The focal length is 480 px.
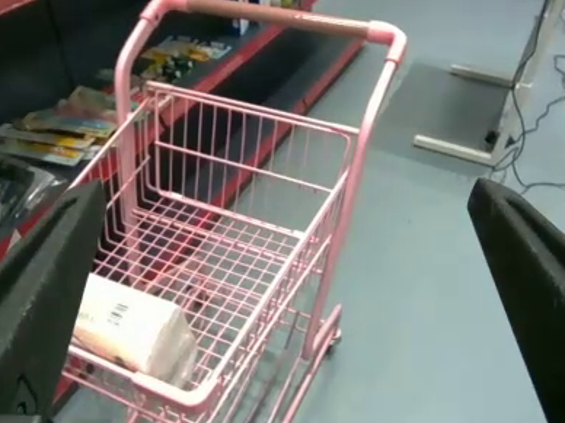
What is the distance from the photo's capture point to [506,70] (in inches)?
91.80

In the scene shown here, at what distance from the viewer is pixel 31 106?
3.655 feet

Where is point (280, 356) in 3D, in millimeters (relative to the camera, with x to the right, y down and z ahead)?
(-14, 389, 1268)

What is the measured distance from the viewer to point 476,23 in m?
2.651

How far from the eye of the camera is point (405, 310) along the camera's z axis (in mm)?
1367

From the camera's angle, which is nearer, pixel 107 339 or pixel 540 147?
pixel 107 339

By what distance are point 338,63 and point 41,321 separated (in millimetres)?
2145

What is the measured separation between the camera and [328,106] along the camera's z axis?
2.052m

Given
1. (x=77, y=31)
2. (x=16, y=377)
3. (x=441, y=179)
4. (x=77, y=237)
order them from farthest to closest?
(x=441, y=179)
(x=77, y=31)
(x=77, y=237)
(x=16, y=377)

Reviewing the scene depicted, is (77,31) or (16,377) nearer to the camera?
(16,377)

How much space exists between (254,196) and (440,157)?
72.8 cm

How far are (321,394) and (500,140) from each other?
116.4 cm

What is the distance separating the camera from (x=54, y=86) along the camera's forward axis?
3.792 ft

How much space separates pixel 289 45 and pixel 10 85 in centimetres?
131.4

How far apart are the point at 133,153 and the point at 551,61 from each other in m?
2.316

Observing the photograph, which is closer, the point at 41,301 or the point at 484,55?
the point at 41,301

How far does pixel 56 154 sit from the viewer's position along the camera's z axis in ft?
3.370

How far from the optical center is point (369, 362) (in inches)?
49.01

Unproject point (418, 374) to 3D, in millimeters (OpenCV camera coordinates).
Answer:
(335, 415, 1237)

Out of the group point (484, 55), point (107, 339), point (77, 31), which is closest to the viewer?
point (107, 339)

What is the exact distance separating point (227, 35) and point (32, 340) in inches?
60.59

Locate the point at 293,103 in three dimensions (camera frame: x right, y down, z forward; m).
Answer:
(0.030, -0.406, 1.840)

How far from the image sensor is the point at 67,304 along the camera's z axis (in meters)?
0.098
